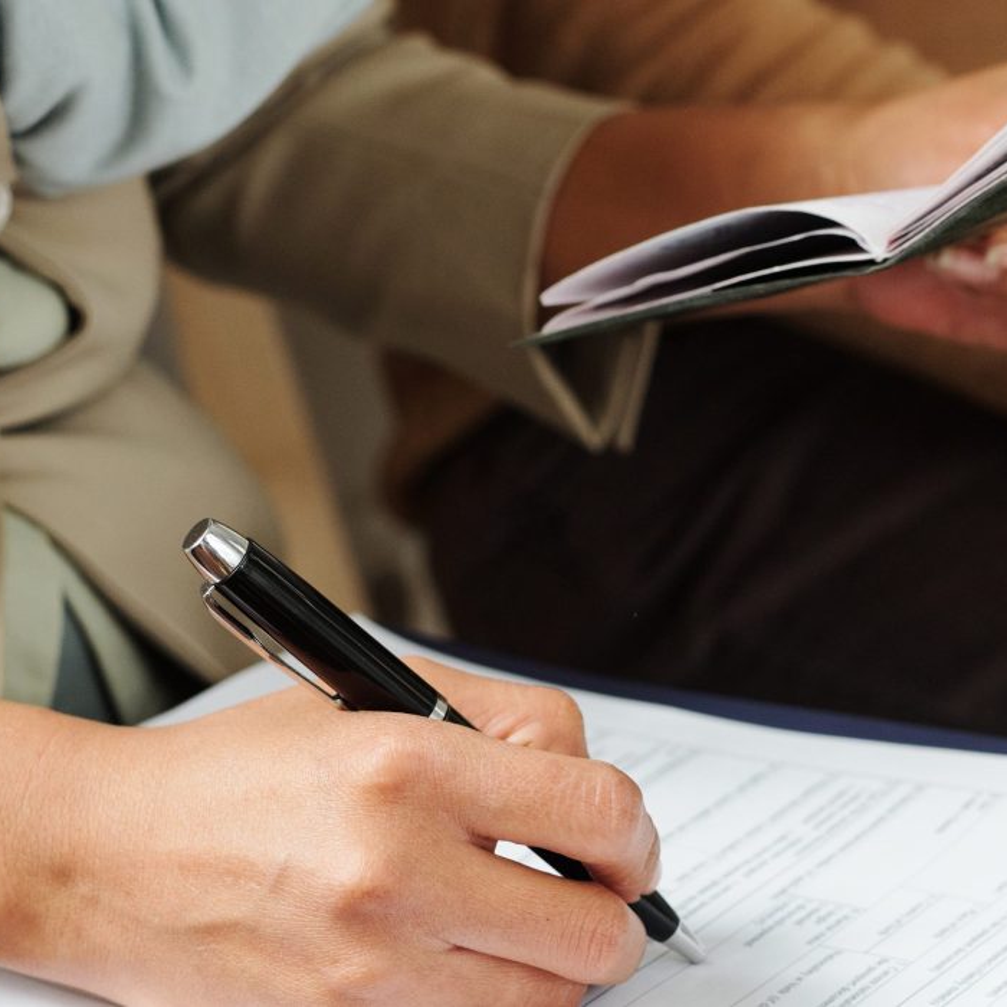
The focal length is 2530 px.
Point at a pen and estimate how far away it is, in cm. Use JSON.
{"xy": [348, 668], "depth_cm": 49.0}
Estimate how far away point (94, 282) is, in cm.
62.6
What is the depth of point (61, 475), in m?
0.62
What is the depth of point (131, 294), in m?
0.64
